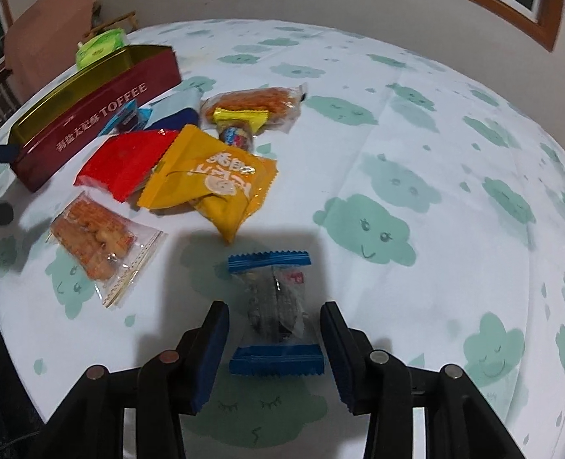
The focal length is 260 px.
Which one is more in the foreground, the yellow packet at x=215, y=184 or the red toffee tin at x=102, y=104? yellow packet
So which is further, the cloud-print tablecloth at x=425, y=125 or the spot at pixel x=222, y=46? spot at pixel x=222, y=46
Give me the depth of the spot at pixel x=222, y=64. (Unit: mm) 297
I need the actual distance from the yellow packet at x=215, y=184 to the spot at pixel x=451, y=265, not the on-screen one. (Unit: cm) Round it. 15
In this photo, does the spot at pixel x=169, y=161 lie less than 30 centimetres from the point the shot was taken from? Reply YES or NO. YES.
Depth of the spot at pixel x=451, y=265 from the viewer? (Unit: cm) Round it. 14
